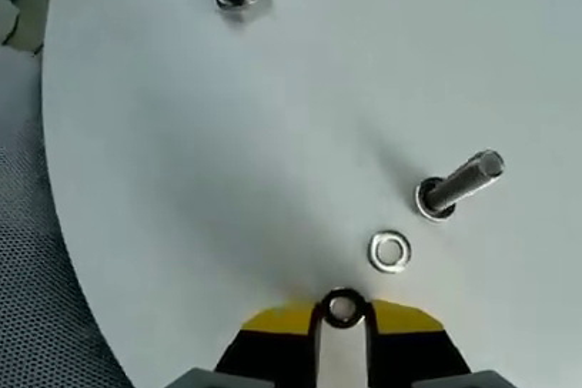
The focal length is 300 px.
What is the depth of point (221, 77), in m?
0.154
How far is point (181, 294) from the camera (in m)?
0.121
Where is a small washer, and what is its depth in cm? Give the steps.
Position in the image: (385, 237)
Endpoints: (368, 252), (410, 252)
Size in pixels = 410 - 368 = 42 px
Real size ≈ 1.8 cm
Depth = focal length · real size / size in pixels = 300 · 1.8 / 42 = 12.9 cm
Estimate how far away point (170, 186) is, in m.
0.136
